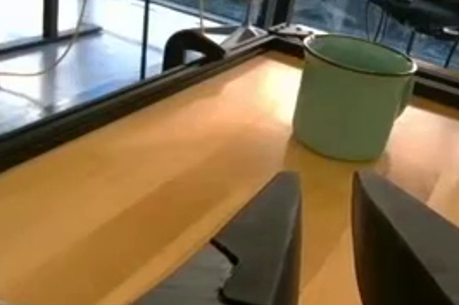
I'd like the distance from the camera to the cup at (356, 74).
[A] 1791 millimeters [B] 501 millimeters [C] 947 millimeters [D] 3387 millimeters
B
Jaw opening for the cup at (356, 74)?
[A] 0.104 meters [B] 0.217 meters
A
